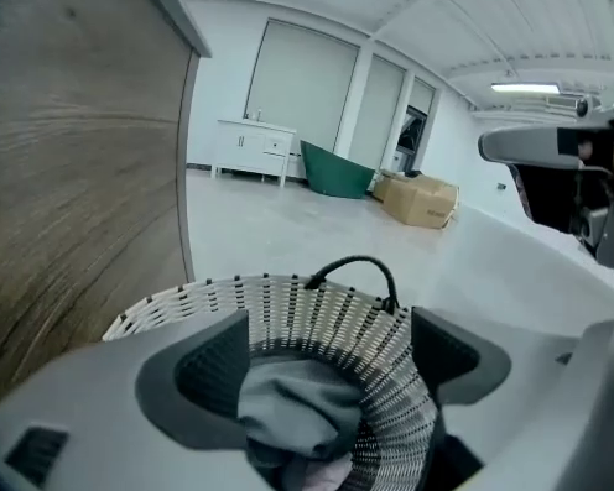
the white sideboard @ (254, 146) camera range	214 centimetres
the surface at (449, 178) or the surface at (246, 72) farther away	the surface at (449, 178)
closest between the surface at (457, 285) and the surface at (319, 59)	the surface at (457, 285)
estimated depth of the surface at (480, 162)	287 centimetres
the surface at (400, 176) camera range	251 centimetres
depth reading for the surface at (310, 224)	152 centimetres
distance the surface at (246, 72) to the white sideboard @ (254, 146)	125 centimetres
